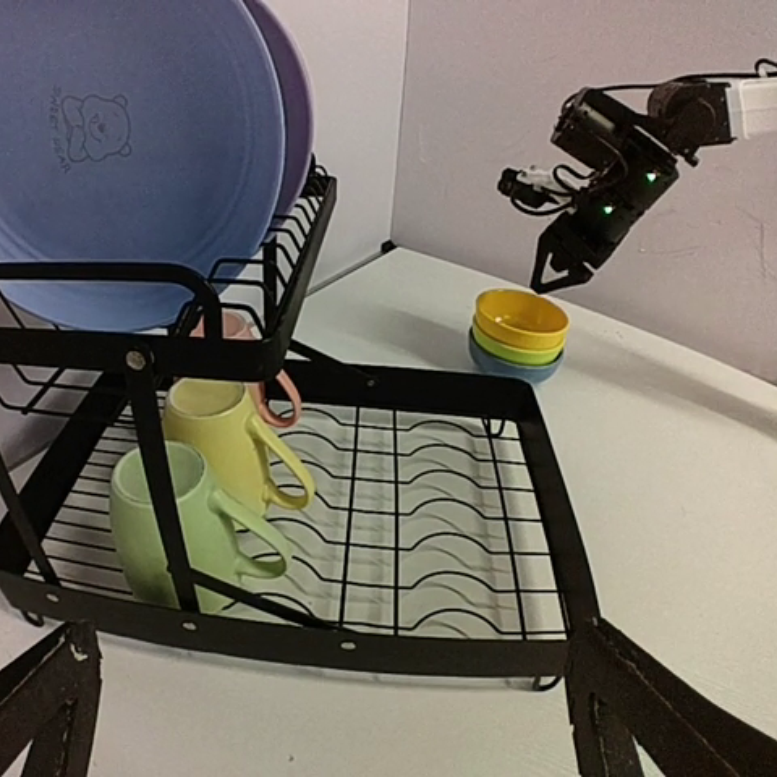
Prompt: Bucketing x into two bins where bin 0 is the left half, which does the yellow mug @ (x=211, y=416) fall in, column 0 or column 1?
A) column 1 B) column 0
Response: B

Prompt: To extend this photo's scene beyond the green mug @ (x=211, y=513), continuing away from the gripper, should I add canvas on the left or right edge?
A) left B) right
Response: A

